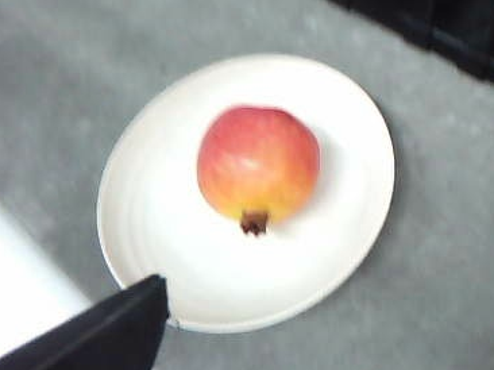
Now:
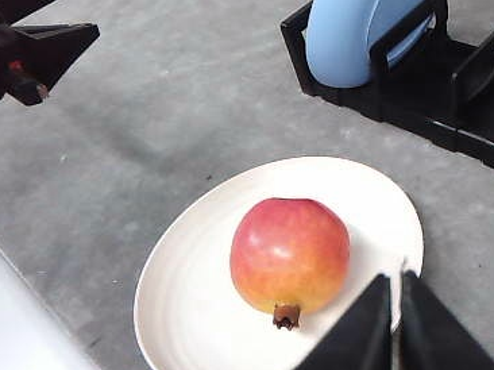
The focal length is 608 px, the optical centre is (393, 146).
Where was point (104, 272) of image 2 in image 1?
[60, 173]
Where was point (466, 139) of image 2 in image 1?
[441, 43]
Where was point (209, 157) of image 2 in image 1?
[161, 43]
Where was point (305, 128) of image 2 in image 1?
[266, 14]
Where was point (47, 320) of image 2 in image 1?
[6, 224]
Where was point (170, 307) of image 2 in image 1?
[135, 218]
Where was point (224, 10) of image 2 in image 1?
out of view
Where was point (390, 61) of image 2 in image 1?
out of view
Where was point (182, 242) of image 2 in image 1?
[141, 148]
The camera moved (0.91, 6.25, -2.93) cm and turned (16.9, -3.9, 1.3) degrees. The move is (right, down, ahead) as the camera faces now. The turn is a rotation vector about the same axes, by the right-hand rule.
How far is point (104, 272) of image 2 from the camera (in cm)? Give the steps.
Match in image 1: (60, 173)
Lens distortion: small
Without the rotation = (60, 173) rotated by (-16.9, 3.9, -1.3) degrees = (97, 364)
Shift in y = 364 − 272 = 92 px
Pixels from centre = 364 − 146 = 218 px
Depth = (focal length × move down − pixels from centre × move ahead) ÷ shift = (608 × 6.25 − 218 × (-2.93)) ÷ 92 = (3800 − (-638.74)) ÷ 92 = 4438.74 ÷ 92 = 48.2 cm
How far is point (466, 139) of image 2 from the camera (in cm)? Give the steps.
Match in image 1: (441, 43)
Lens distortion: small
Without the rotation = (441, 43) rotated by (-16.9, 3.9, -1.3) degrees = (482, 222)
Shift in y = 222 − 139 = 83 px
Pixels from centre = 222 − 146 = 76 px
Depth = (focal length × move down − pixels from centre × move ahead) ÷ shift = (608 × 6.25 − 76 × (-2.93)) ÷ 83 = (3800 − (-222.68)) ÷ 83 = 4022.68 ÷ 83 = 48.5 cm
